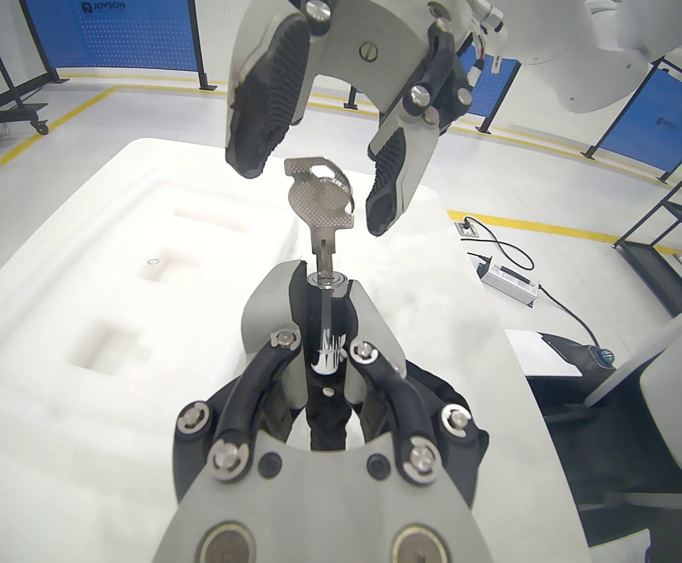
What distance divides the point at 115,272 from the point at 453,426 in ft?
0.998

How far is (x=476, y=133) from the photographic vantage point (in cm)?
249.2

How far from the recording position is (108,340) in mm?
200

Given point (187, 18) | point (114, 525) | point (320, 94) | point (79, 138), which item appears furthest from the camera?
point (320, 94)

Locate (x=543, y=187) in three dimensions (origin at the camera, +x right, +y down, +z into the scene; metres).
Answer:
(1.755, -0.793, 1.958)

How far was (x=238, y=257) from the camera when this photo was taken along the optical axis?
277 mm

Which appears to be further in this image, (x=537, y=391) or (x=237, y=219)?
(x=537, y=391)

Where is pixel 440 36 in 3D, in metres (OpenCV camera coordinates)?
(0.045, -0.098, 0.093)

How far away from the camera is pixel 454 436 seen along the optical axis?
6.8 cm

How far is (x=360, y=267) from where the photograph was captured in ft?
1.145

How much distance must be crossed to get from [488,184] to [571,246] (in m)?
0.704

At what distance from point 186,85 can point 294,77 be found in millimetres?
3098

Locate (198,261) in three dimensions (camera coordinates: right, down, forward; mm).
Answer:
(-134, -26, 265)

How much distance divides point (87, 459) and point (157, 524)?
6.6 centimetres

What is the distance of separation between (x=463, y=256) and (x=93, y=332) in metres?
0.460

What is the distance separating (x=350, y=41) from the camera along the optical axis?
4.04 inches

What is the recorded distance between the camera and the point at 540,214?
5.590 ft

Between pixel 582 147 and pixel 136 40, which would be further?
pixel 582 147

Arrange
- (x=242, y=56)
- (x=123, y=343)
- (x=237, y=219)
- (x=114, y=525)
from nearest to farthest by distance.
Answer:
(x=242, y=56)
(x=114, y=525)
(x=123, y=343)
(x=237, y=219)

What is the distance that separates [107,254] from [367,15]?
30.4cm

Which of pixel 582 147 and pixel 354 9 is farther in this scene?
pixel 582 147

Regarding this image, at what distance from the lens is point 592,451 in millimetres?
444

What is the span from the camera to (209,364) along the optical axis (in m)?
0.200
